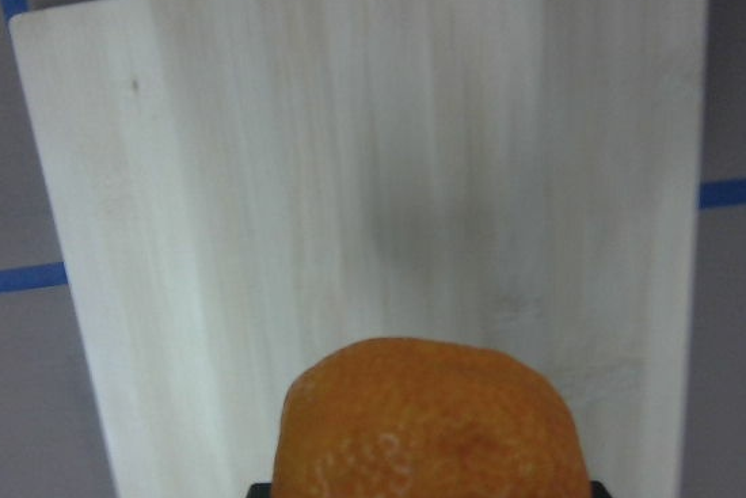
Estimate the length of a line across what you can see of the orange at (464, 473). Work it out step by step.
Real size ≈ 7.4 cm
Edges: (274, 473), (587, 473)
Apparent size = 587 - 274 = 313 px
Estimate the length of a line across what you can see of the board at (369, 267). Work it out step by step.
Real size ≈ 24.4 cm
Edges: (71, 291), (693, 241)
Apparent size = √((693 - 71)² + (291 - 241)²) = 624 px
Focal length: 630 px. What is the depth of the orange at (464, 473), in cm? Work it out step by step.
Distance from the camera = focal length × real size / apparent size = 630 × 7.4 / 313 = 14.9 cm
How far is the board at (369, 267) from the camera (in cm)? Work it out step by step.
Distance from the camera = focal length × real size / apparent size = 630 × 24.4 / 624 = 24.6 cm
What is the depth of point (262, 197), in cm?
24.0
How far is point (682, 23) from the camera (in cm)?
21.3
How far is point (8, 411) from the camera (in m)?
0.289
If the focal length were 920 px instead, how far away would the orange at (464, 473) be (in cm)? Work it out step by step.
Distance from the camera = focal length × real size / apparent size = 920 × 7.4 / 313 = 21.8 cm
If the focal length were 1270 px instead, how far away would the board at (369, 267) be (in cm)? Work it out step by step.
Distance from the camera = focal length × real size / apparent size = 1270 × 24.4 / 624 = 49.7 cm
